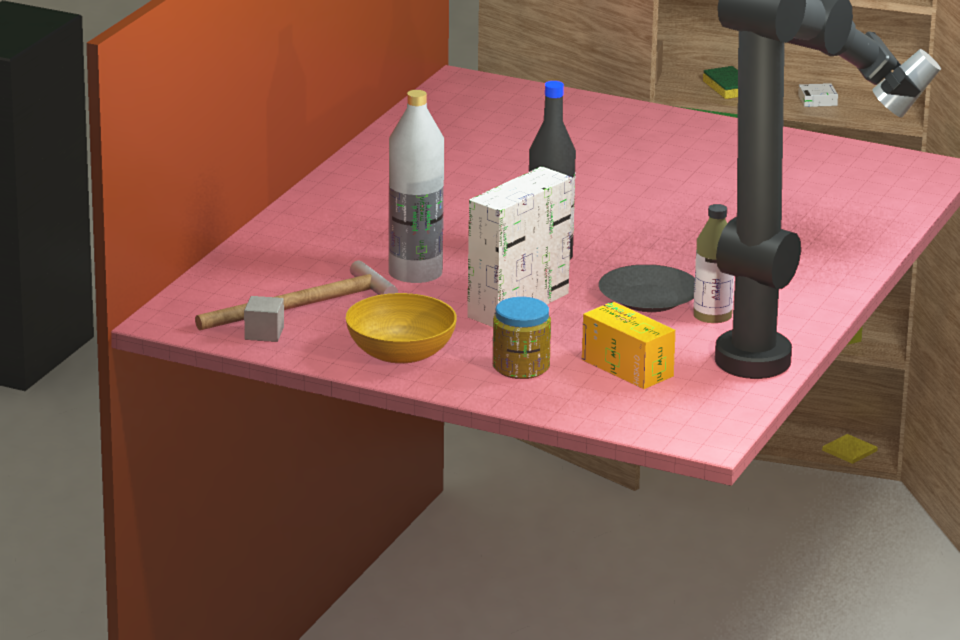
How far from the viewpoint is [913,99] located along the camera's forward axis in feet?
18.48

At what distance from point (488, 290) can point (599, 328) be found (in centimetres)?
22.2

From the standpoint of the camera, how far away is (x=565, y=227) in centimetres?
558.9

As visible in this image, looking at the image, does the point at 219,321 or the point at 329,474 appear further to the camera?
the point at 329,474

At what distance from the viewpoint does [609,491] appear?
6939 millimetres

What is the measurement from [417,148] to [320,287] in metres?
0.27

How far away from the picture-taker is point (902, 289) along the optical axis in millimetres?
6996

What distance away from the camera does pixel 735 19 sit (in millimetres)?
5138

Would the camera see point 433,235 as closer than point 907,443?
Yes

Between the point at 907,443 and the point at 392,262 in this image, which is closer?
the point at 392,262

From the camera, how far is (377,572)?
6.64 metres

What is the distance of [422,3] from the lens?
6.38 meters

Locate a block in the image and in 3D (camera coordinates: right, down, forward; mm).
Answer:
(264, 318), at (-334, -2, 5462)

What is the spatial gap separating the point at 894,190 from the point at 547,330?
0.94 metres

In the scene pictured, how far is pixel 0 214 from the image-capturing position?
7.13 metres

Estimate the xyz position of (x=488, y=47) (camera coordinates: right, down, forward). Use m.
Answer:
(0.016, -0.527, 6.825)

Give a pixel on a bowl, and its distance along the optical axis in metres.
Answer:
(401,326), 5.499 metres

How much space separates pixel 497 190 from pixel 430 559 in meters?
1.35

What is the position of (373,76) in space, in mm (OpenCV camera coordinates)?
(-188, -430, 6238)
